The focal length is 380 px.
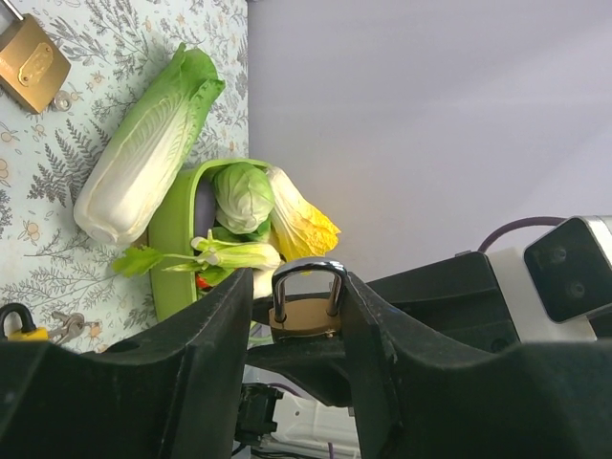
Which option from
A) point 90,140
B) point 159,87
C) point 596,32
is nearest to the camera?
point 90,140

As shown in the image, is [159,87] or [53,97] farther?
[159,87]

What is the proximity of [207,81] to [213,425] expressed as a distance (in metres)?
0.47

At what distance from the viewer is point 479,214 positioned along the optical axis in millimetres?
759

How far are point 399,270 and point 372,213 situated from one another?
0.442 ft

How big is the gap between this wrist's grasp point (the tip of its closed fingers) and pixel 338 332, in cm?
3.2

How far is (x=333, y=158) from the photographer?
81.8cm

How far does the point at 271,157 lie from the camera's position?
2.788ft

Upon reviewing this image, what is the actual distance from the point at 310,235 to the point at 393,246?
8.71 inches

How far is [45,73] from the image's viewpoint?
12.67 inches

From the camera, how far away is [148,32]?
1.575ft

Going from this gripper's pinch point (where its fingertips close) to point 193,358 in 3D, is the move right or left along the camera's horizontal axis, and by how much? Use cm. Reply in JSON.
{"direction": "left", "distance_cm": 1.8}

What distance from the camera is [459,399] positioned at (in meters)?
0.04

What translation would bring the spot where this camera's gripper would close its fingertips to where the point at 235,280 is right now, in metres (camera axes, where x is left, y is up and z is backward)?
(0.020, 0.002, 0.021)

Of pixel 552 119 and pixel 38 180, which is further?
pixel 552 119

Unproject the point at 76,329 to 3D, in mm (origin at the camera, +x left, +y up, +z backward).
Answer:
(227, -99, -381)

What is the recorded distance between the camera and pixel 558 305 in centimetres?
17.9

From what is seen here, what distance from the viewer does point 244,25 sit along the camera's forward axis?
0.78m

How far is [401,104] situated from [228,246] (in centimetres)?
49.7

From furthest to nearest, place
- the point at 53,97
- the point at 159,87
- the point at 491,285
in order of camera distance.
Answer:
the point at 159,87, the point at 53,97, the point at 491,285

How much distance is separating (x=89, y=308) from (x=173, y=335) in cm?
37.5

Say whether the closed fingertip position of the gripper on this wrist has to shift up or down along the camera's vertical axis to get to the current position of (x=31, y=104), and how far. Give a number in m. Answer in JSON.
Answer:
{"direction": "up", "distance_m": 0.126}

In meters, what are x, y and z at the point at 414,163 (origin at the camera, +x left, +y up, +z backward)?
(-0.242, 0.144, -0.781)

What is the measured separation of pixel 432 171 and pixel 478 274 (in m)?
0.64

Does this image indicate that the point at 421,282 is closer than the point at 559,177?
Yes

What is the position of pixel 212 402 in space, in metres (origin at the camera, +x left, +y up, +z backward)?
(0.018, -0.036, -0.079)

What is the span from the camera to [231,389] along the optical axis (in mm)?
101
